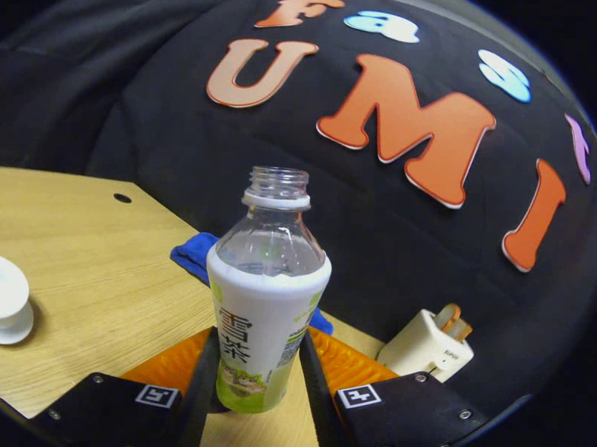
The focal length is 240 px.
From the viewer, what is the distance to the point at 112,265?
27.0 centimetres

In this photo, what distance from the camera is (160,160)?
55.9 cm

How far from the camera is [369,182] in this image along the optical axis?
445mm

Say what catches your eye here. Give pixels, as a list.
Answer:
- water bottle (268, 289)

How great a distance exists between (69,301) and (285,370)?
25.6 cm

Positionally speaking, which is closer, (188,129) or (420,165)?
(420,165)

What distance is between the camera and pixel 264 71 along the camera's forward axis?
0.484 meters

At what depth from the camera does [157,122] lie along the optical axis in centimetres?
55.3

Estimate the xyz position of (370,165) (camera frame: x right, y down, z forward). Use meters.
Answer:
(0.145, -0.128, 0.441)

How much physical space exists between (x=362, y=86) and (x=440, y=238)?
0.392 m

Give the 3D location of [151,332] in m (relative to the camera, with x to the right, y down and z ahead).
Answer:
(-0.167, 0.148, 0.210)

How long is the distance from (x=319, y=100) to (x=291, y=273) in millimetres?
496

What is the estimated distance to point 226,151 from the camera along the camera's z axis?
1.700 feet

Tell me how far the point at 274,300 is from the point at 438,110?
54.0 centimetres

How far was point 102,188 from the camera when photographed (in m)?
0.469

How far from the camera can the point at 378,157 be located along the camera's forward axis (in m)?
0.435

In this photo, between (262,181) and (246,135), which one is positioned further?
(246,135)

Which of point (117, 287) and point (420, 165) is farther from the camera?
point (420, 165)
